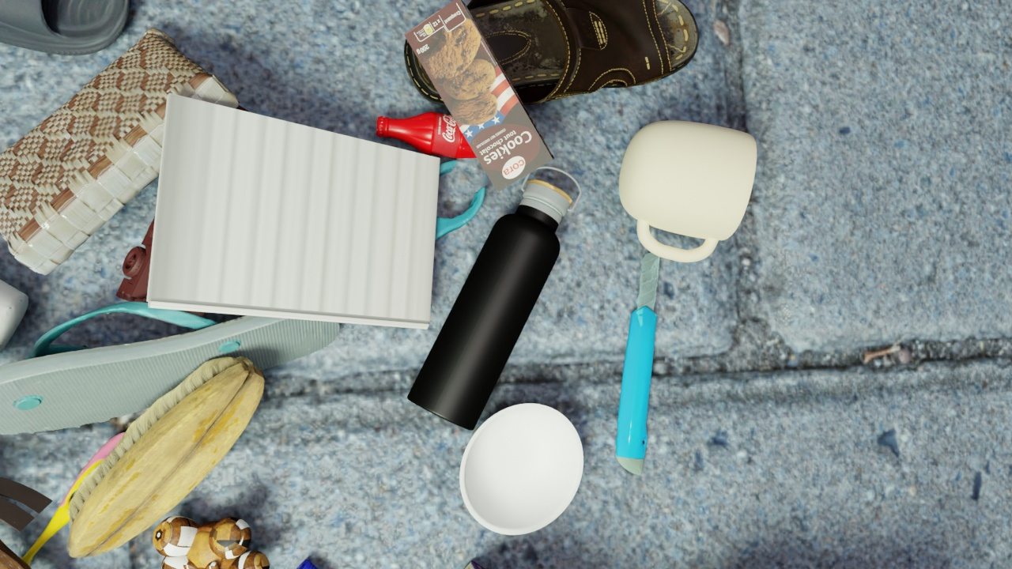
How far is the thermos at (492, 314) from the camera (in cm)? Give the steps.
Opposite edges: (562, 170), (437, 416)
Physical span parallel to the image plane: about 23.1 cm
Apparent span = sqrt((562 - 437)^2 + (416 - 170)^2) = 276 px
Focal length: about 730 px
Distance from the camera = focal length * physical span / apparent span = 730 * 23.1 / 276 = 61.1 cm
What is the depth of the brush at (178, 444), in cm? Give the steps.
Opposite edges: (254, 365), (68, 552)
Physical span parallel to the image plane: about 19.5 cm
Apparent span = sqrt((254 - 68)^2 + (552 - 365)^2) = 264 px
Distance from the camera = focal length * physical span / apparent span = 730 * 19.5 / 264 = 53.9 cm
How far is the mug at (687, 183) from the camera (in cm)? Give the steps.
Opposite edges: (686, 121), (686, 263)
Physical span parallel to the image plane: about 12.3 cm
Apparent span = 263 - 121 = 142 px
Distance from the camera = focal length * physical span / apparent span = 730 * 12.3 / 142 = 63.2 cm
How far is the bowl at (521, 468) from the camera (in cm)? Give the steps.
Opposite edges: (521, 403), (521, 534)
Physical span parallel to the image plane: about 11.1 cm
Apparent span = 534 - 403 = 131 px
Distance from the camera = focal length * physical span / apparent span = 730 * 11.1 / 131 = 61.9 cm
